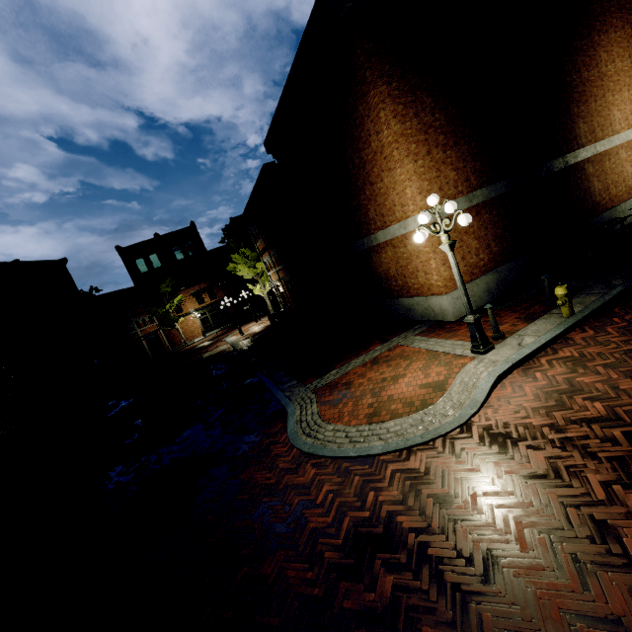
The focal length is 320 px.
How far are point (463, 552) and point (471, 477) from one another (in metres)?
1.08

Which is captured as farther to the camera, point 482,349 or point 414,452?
point 482,349

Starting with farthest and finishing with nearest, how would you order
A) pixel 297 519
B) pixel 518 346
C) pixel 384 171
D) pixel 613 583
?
pixel 384 171 > pixel 518 346 > pixel 297 519 > pixel 613 583

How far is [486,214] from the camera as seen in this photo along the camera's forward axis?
10570 millimetres

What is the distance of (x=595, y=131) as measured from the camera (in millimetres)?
12438

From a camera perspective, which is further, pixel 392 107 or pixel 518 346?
pixel 392 107

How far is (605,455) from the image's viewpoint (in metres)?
3.79

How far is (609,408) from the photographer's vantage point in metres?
4.45

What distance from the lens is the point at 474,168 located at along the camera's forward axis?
1038 centimetres

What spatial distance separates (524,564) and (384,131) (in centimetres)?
1019

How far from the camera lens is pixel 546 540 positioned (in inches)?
125

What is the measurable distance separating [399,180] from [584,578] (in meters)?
9.54

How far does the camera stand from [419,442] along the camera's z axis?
525 centimetres

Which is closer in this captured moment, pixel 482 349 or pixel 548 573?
pixel 548 573

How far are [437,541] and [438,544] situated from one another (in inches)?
1.5

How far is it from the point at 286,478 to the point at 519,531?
3.73 m

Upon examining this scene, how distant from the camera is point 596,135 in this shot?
1246cm

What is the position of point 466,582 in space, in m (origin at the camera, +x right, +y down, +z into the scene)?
(1.48, 2.61, 3.10)

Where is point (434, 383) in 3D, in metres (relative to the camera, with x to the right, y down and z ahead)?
(2.58, 1.47, 6.85)

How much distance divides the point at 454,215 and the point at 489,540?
5.45m

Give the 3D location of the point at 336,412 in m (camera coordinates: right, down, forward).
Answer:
(0.48, 2.28, 7.48)

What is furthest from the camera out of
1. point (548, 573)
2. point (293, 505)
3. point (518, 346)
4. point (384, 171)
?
point (384, 171)

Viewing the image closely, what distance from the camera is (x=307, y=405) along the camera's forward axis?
824 centimetres
